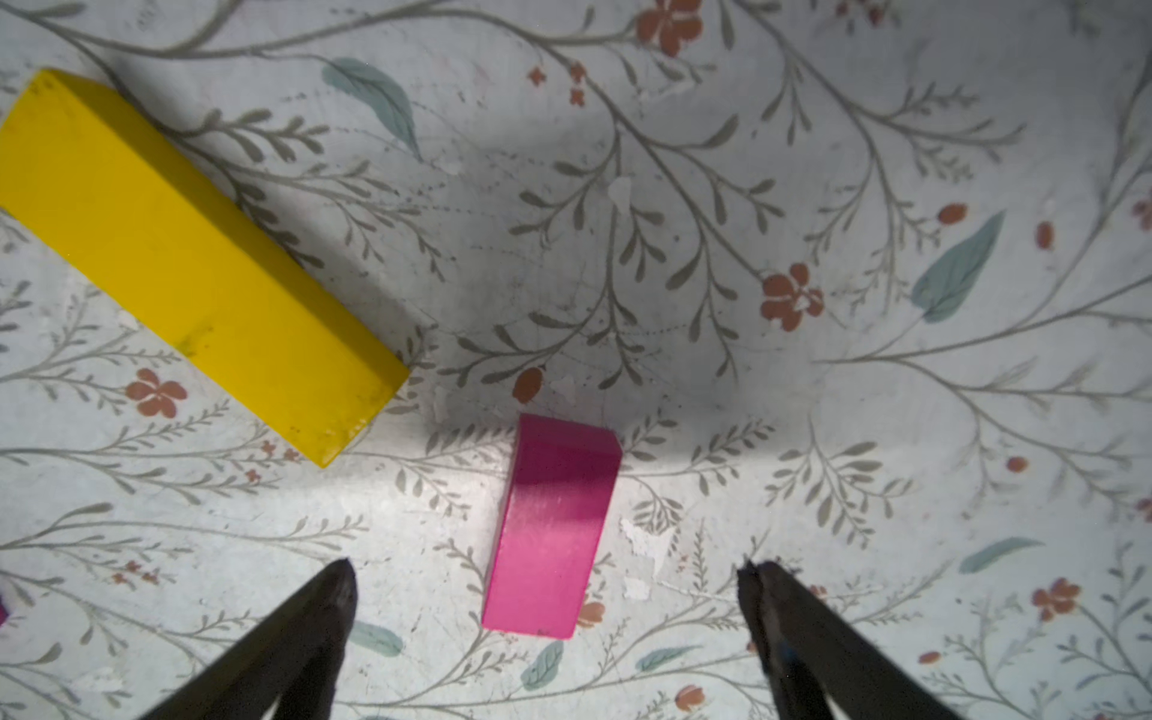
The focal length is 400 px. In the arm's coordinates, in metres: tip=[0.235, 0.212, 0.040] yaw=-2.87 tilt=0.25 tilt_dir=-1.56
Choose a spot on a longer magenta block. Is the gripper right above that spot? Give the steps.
Longer magenta block: pixel (566, 466)
Going straight down, the gripper lands at: (557, 529)
Error right in the image ≈ 0.002 m
Error up in the image ≈ 0.018 m
Image right, in the arm's axes = (cos(yaw), sin(yaw)) = (cos(-2.87), sin(-2.87)) = (-0.963, -0.268)
Image up, in the arm's axes = (-sin(yaw), cos(yaw)) = (0.268, -0.963)
Move = error right × image right + error up × image up = 0.002 × (-0.963, -0.268) + 0.018 × (0.268, -0.963) = (0.003, -0.018) m
Goal = tip + move = (0.235, 0.212) + (0.003, -0.018) = (0.238, 0.194) m
Distance to move = √(0.003² + (-0.018)²) = 0.018 m
Lined up (within 0.02 m)? 0.018 < 0.02, so yes
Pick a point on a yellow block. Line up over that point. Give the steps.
Yellow block: pixel (102, 188)
Going straight down, the gripper lands at: (557, 529)
Error right in the image ≈ -0.098 m
Error up in the image ≈ 0.082 m
Image right, in the arm's axes = (cos(yaw), sin(yaw)) = (cos(-2.87), sin(-2.87)) = (-0.963, -0.268)
Image up, in the arm's axes = (-sin(yaw), cos(yaw)) = (0.268, -0.963)
Move = error right × image right + error up × image up = -0.098 × (-0.963, -0.268) + 0.082 × (0.268, -0.963) = (0.116, -0.053) m
Goal = tip + move = (0.235, 0.212) + (0.116, -0.053) = (0.351, 0.159) m
Distance to move = √(0.116² + (-0.053)²) = 0.128 m
Lined up before the move (within 0.02 m)? 0.128 ≥ 0.02, so no
